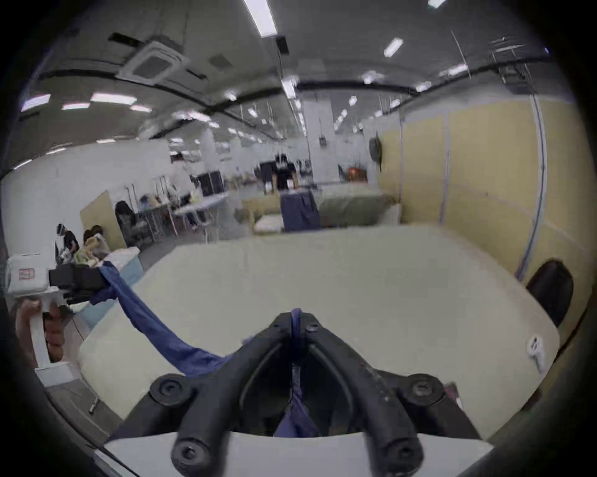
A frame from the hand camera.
[request] Which has more distance from the camera: the surface at (242, 287) or the surface at (421, 216)?
(A) the surface at (421, 216)
(B) the surface at (242, 287)
[reply] (A) the surface at (421, 216)
[request] The surface at (384, 261) — depth?
(A) 426 millimeters
(B) 723 millimeters
(C) 1228 millimeters
[reply] (B) 723 millimeters
[request] How far is the surface at (248, 279) from me, looking through this camera?
(A) 244 millimeters
(B) 723 millimeters
(C) 1243 millimeters
(D) 420 millimeters
[reply] (B) 723 millimeters
[request] Range to the surface at (397, 153)?
(A) 3289 millimeters
(B) 2093 millimeters
(C) 5171 millimeters
[reply] (B) 2093 millimeters
[request] What's the range from the camera to the surface at (353, 279)?
(A) 1138 millimeters
(B) 646 millimeters
(C) 3527 millimeters
(D) 2003 millimeters
[reply] (B) 646 millimeters
[request] What's the depth to the surface at (180, 304)?
(A) 1232 millimeters
(B) 595 millimeters
[reply] (B) 595 millimeters
